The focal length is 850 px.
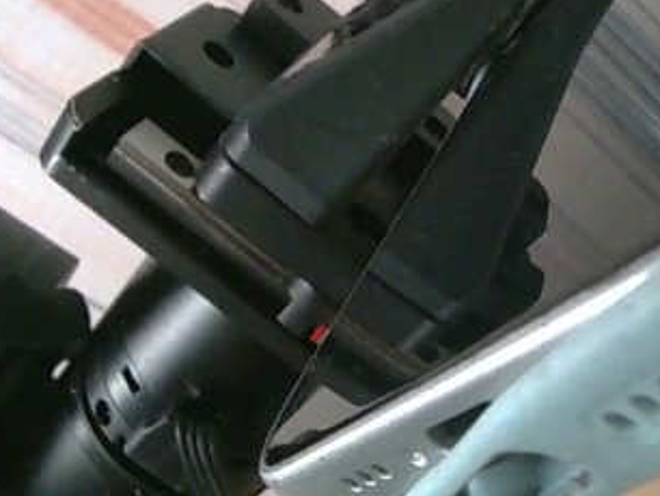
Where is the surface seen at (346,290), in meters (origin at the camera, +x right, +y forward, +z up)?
(0.003, 0.139, -0.007)

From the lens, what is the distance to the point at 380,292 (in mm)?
138

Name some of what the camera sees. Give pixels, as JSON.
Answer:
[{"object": "phone", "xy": [378, 464]}]

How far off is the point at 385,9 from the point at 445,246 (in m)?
0.052

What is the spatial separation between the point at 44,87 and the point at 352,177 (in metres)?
0.608

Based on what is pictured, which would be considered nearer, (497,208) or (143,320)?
(497,208)

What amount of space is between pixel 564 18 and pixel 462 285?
0.044 m

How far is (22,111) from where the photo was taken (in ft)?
2.226

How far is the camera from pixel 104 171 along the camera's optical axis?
0.478 feet

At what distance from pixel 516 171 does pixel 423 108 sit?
0.018 metres

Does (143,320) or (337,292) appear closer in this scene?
(337,292)

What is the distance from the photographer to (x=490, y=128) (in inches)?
5.06

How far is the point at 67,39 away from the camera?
0.686 metres

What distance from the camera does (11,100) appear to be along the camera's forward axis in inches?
26.65

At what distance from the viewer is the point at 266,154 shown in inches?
5.07

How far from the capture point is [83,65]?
0.688m

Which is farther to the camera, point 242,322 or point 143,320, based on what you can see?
point 143,320

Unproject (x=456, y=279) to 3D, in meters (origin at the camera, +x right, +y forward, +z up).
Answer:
(0.020, 0.135, -0.005)
